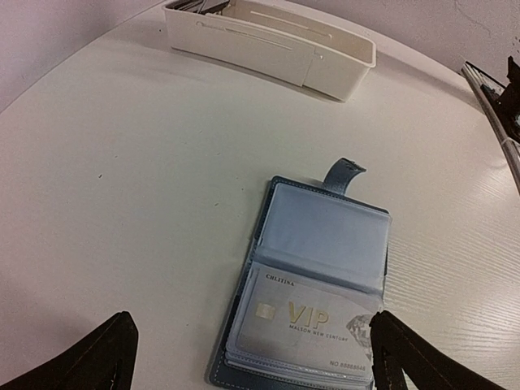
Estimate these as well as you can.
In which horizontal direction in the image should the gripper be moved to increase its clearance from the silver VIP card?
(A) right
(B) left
B
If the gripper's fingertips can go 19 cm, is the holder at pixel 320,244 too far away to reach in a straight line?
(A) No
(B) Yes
A
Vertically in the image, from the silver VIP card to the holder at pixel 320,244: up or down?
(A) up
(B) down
A
